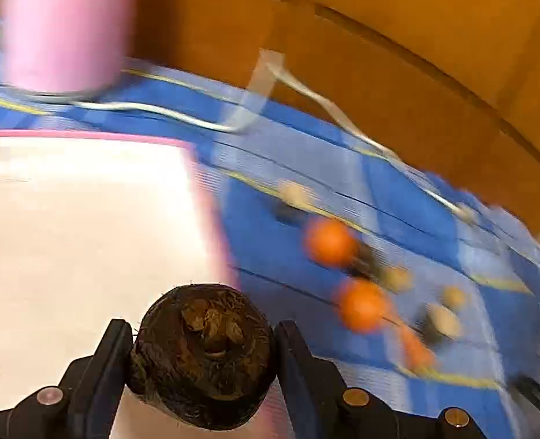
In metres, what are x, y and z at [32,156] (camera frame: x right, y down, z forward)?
(-0.183, -0.052, 0.229)

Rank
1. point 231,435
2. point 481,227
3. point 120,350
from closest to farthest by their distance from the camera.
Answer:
point 120,350
point 231,435
point 481,227

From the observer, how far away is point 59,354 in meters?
0.153

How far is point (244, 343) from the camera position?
3.90 inches

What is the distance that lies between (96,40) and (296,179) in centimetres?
25.1

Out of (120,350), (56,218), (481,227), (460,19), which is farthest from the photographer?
(481,227)

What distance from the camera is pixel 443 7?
1.342 ft

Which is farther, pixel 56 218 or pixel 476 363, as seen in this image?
pixel 476 363

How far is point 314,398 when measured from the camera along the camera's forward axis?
0.254ft

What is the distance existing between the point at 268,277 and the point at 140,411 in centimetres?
13.7

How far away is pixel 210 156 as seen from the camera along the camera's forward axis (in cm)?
33.5

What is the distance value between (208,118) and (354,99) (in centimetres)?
25.0

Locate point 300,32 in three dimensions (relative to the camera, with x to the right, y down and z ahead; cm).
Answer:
(5.3, -26.2, 45.1)

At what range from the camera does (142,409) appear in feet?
0.503

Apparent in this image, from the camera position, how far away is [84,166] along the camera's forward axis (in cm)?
25.2

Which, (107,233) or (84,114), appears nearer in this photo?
(107,233)

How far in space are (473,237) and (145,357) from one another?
476 millimetres

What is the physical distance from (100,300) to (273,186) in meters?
0.206

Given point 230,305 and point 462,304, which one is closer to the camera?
point 230,305

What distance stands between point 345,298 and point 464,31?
18.04 inches

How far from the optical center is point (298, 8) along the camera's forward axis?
43.1cm

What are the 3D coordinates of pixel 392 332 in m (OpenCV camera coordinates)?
(0.108, 0.094, 0.281)

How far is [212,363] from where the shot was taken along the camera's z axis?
0.305 ft
